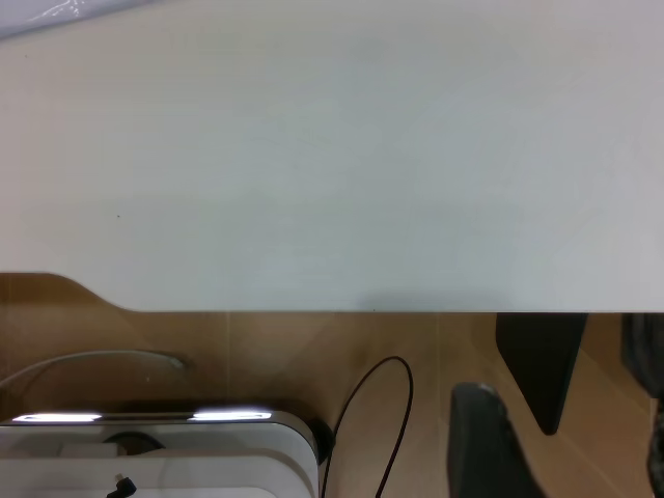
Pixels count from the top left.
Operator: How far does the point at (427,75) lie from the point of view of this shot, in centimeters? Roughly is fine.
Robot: Around 42 centimeters
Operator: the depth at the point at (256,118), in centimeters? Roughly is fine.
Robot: Around 42 centimeters
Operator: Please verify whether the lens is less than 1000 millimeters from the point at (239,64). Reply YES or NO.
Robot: YES
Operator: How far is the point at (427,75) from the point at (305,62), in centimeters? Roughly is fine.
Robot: Around 8 centimeters
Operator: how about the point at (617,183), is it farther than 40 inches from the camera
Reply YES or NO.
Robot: NO
